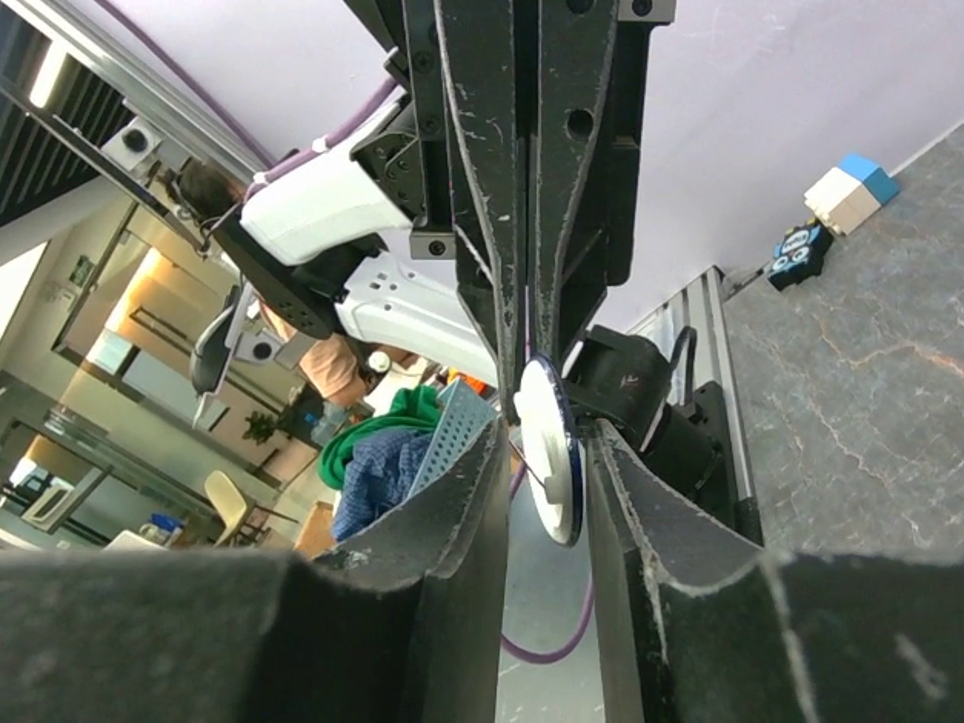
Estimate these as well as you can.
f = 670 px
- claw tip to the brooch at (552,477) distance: 0.02 m
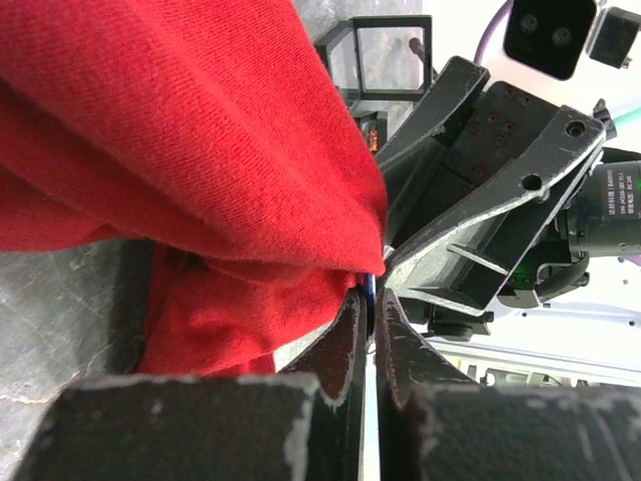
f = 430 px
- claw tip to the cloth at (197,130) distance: 0.09 m
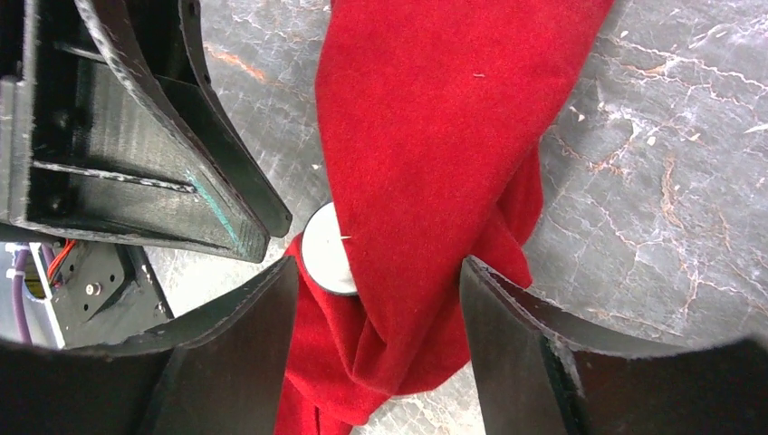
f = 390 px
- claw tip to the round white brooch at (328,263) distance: 0.03 m
